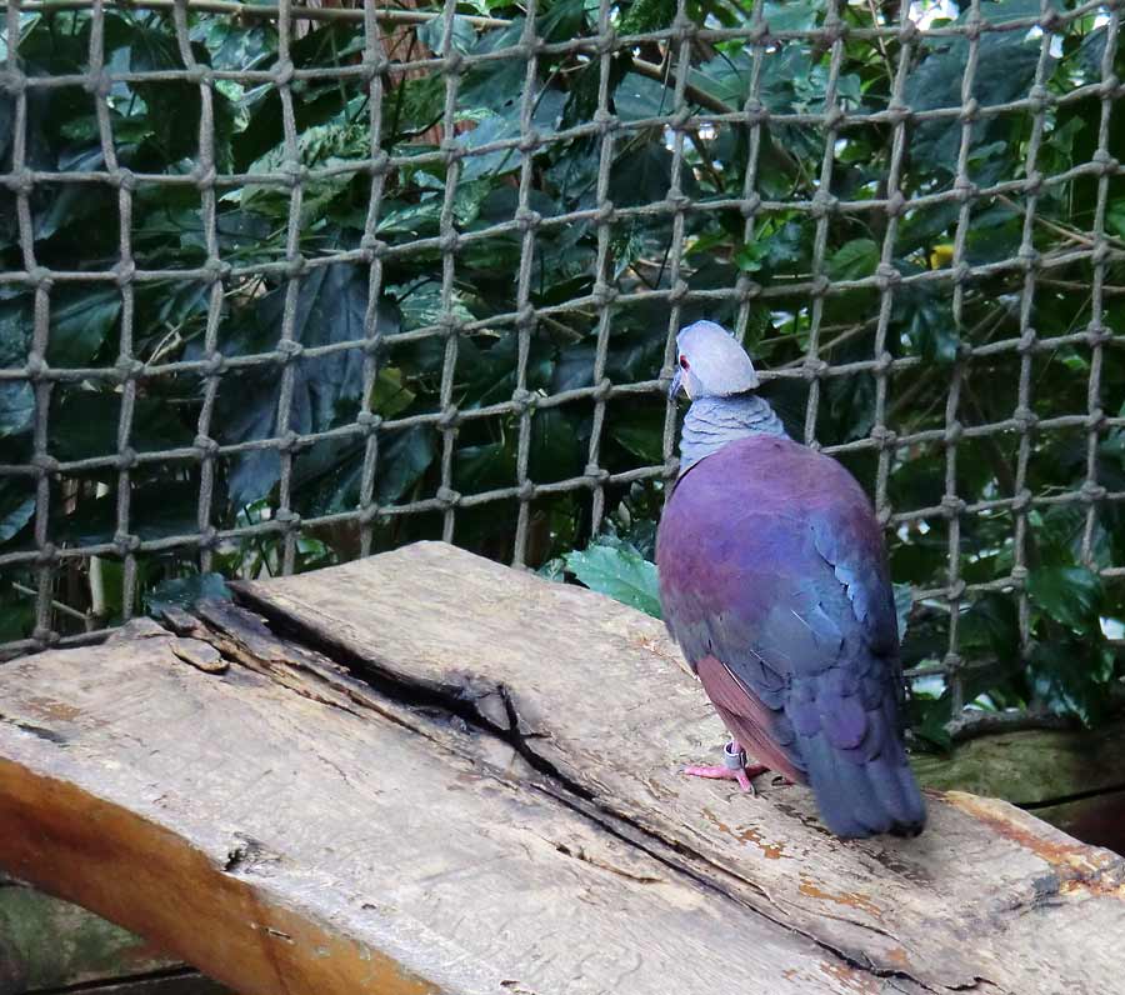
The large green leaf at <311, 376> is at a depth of 141.5 centimetres.
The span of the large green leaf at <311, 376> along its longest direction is 18.0 centimetres.
